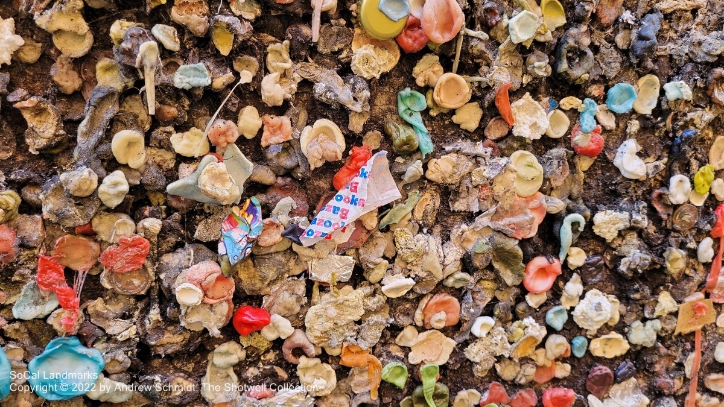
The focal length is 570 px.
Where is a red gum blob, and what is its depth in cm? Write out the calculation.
Position in the image: (58, 287)
Edges: (41, 255), (75, 324)
Size in the image = √((75 − 41)² + (324 − 255)²) = 77 px
Real size ≈ 4.3 cm
Distance = focal length × real size ÷ size in the image = 570 × 4.3 ÷ 77 = 31.8 cm
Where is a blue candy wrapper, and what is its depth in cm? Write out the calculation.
Position in the image: (240, 230)
Edges: (228, 261), (256, 197)
Size in the image = √((256 − 228)² + (261 − 197)²) = 70 px
Real size ≈ 4.2 cm
Distance = focal length × real size ÷ size in the image = 570 × 4.2 ÷ 70 = 34.2 cm
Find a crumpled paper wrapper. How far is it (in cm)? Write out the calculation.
Position in the image: (354, 201)
Edges: (303, 245), (388, 170)
Size in the image = √((388 − 303)² + (245 − 170)²) = 113 px
Real size ≈ 7.2 cm
Distance = focal length × real size ÷ size in the image = 570 × 7.2 ÷ 113 = 36.3 cm
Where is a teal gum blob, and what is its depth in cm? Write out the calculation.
Position in the image: (64, 369)
Edges: (28, 381), (102, 356)
Size in the image = √((102 − 28)² + (381 − 356)²) = 78 px
Real size ≈ 4.4 cm
Distance = focal length × real size ÷ size in the image = 570 × 4.4 ÷ 78 = 32.2 cm
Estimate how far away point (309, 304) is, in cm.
37.8
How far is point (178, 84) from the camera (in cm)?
31.6
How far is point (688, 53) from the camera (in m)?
0.438
